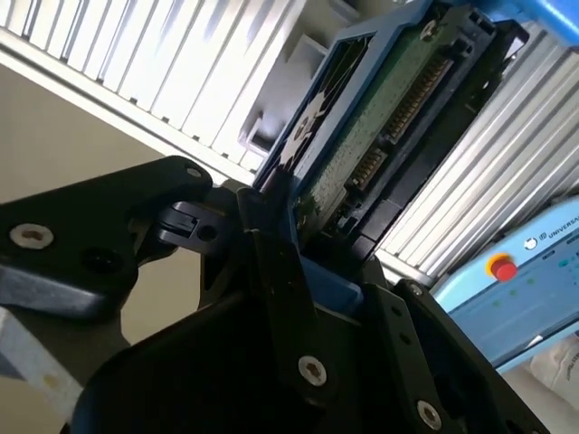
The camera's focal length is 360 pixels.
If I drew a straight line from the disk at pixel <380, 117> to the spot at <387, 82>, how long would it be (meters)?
Around 0.014 m.
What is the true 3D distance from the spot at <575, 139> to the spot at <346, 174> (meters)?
Around 0.477 m.
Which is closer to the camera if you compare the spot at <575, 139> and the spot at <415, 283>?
The spot at <415, 283>.
